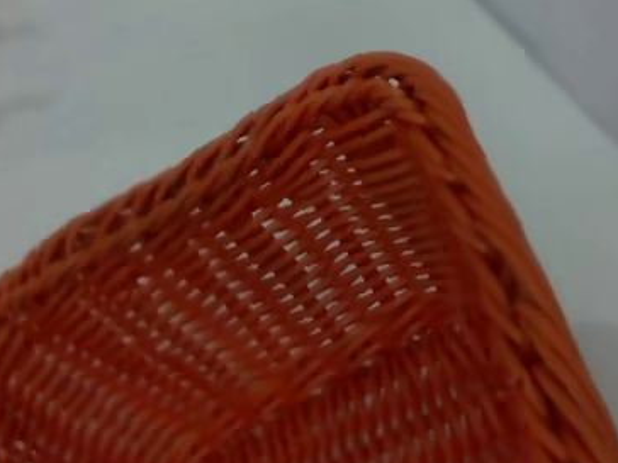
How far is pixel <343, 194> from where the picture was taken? about 34.8 cm
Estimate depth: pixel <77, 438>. about 37.1 cm
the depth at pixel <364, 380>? about 38.5 cm
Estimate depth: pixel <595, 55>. about 42.3 cm
